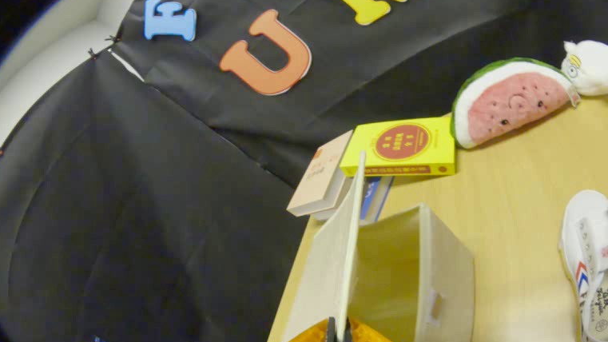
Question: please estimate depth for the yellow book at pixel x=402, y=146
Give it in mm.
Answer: 555 mm

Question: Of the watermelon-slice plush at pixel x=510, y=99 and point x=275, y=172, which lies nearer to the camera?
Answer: the watermelon-slice plush at pixel x=510, y=99

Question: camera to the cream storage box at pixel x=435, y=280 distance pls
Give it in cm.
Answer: 20.7 cm

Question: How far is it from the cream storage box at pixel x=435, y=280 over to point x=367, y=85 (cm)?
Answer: 71.2 cm

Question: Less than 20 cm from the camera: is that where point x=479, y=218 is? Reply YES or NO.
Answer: NO

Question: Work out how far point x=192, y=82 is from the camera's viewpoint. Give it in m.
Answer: 0.947 m

